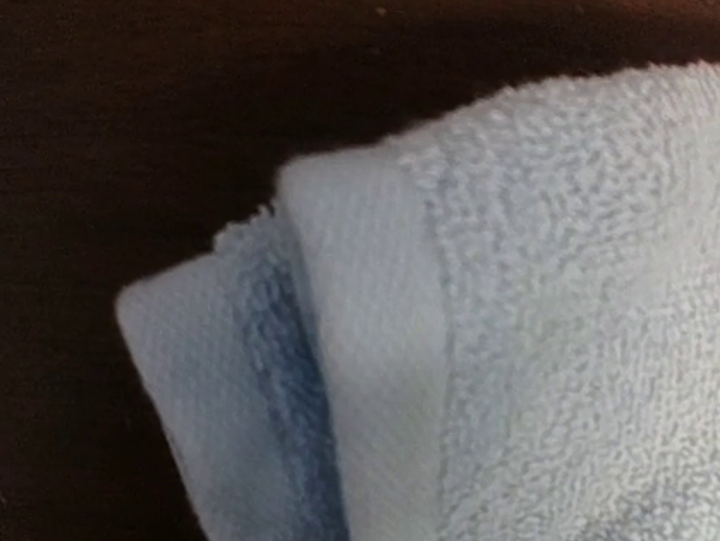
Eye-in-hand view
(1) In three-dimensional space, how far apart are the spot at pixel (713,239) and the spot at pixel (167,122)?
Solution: 8.2 centimetres.
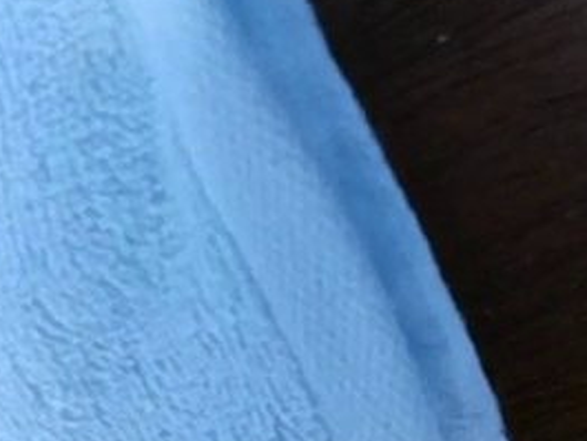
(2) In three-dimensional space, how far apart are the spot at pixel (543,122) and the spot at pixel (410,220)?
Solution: 1.8 centimetres.
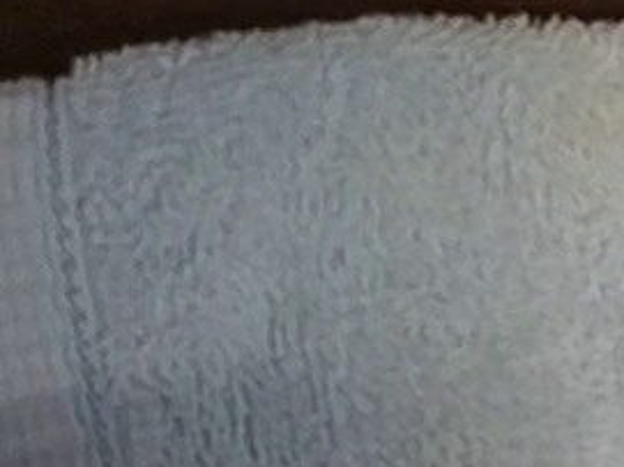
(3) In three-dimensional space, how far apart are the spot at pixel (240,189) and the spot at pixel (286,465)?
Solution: 3.1 centimetres.
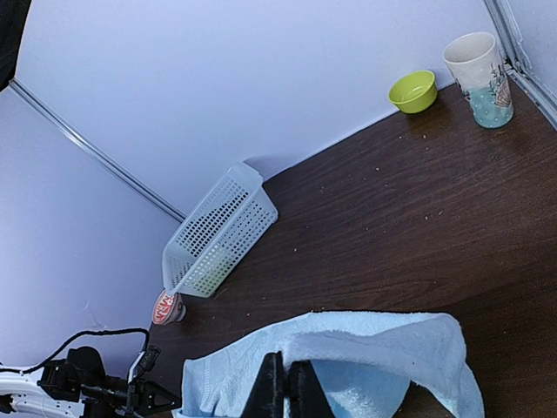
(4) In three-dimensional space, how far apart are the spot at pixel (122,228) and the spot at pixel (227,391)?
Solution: 73.0 centimetres.
